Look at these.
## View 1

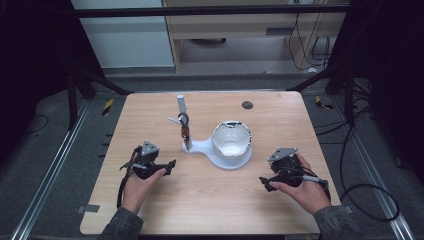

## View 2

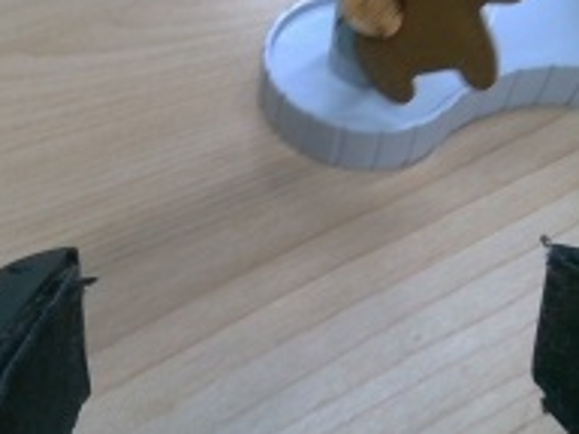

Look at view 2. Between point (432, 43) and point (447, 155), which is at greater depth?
Looks like point (447, 155).
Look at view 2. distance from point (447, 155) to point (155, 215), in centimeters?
Roughly 8.5cm in a straight line.
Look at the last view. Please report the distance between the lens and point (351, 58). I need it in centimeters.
Approximately 18.1cm.
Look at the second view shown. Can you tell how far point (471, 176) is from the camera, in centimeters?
19.0cm.
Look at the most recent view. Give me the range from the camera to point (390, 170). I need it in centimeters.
Point (390, 170) sits about 18.9cm away.
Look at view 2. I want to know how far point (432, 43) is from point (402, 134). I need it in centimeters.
2.6cm
